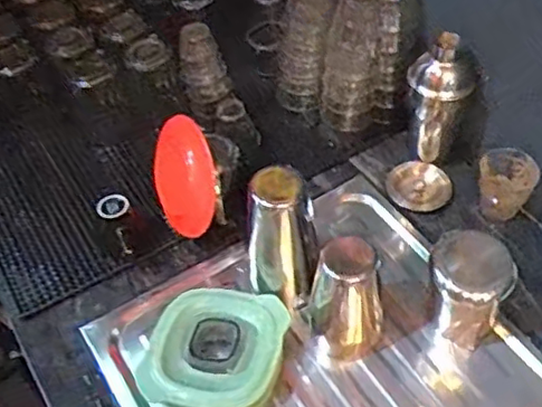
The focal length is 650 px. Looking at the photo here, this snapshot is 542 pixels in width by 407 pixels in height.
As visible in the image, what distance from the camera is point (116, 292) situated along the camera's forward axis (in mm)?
805

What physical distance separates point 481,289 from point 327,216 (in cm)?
28.0

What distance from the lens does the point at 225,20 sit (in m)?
1.015

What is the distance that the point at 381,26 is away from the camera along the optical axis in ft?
2.681

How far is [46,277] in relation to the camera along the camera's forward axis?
32.81 inches

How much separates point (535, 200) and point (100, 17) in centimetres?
67.1

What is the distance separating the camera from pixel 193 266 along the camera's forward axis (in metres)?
0.806

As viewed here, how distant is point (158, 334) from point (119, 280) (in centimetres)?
12.7

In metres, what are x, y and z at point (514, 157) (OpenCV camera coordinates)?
(0.318, -0.060, 0.824)

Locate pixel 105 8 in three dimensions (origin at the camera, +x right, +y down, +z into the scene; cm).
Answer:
(-24.4, -29.1, 99.2)

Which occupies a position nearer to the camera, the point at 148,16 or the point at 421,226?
the point at 421,226

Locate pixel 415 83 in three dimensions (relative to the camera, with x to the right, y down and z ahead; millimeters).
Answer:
(182, -152, 808)

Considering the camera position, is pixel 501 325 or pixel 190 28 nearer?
pixel 501 325

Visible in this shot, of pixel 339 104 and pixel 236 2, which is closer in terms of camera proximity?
pixel 339 104

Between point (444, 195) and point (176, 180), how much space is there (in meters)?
0.346

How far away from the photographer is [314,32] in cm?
84.6

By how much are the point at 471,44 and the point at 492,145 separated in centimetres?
15.0

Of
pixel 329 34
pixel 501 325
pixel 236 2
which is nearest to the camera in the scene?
pixel 501 325

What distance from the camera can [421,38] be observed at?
2.761ft

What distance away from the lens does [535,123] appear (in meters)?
0.792

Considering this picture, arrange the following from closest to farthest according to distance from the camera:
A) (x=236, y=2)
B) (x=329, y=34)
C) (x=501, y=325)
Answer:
(x=501, y=325), (x=329, y=34), (x=236, y=2)

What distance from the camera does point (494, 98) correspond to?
0.806 metres

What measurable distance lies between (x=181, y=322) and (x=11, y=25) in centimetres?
50.4
